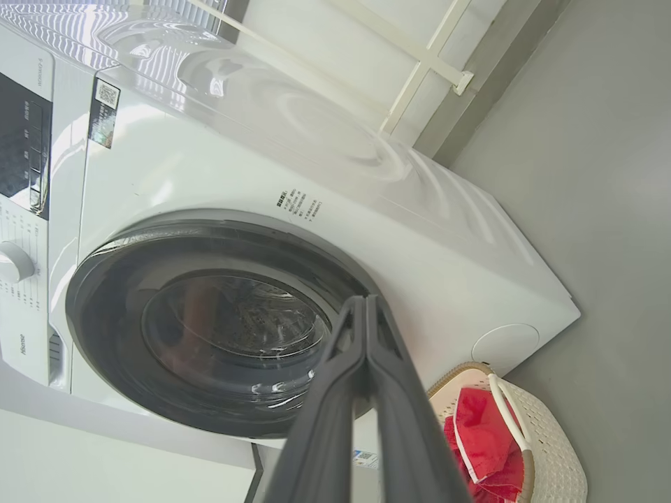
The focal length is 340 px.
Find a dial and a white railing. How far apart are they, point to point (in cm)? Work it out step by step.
Dial: pixel (10, 263), depth: about 43.4 cm
White railing: pixel (425, 70), depth: about 112.7 cm
Offset in the image plane: about 96.9 cm
Depth offset = 112.7 - 43.4 = 69.3 cm
Total distance = sqrt(offset in the image plane^2 + depth offset^2) = sqrt(96.9^2 + 69.3^2) = 119.1 cm
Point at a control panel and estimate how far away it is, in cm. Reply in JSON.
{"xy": [15, 139], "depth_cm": 35.5}
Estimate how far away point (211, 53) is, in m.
0.58
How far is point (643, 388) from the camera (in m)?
0.43
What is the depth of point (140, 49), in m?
0.42
